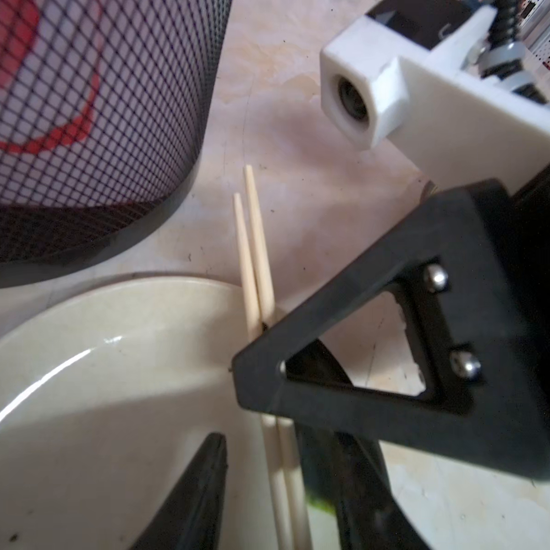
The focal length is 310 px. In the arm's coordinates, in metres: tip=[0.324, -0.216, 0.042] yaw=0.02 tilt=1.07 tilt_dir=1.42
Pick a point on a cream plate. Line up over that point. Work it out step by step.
Cream plate: pixel (45, 453)
Spot straight below the gripper: (276, 447)
Error right in the picture ≈ -0.069 m
Error up in the picture ≈ -0.002 m
Picture right, in the arm's axes = (cos(yaw), sin(yaw)) = (cos(0.02), sin(0.02)) = (1.000, 0.020)
Picture up, in the arm's axes = (-sin(yaw), cos(yaw)) = (-0.020, 1.000)
Move = error right × picture right + error up × picture up = -0.069 × (1.000, 0.020) + (-0.002) × (-0.020, 1.000) = (-0.069, -0.003) m
New position = tip + move = (0.324, -0.216) + (-0.069, -0.003) = (0.255, -0.219) m
Length of the move = √((-0.069)² + (-0.003)²) = 0.069 m
Lined up to begin with (within 0.02 m)? 0.069 ≥ 0.02, so no
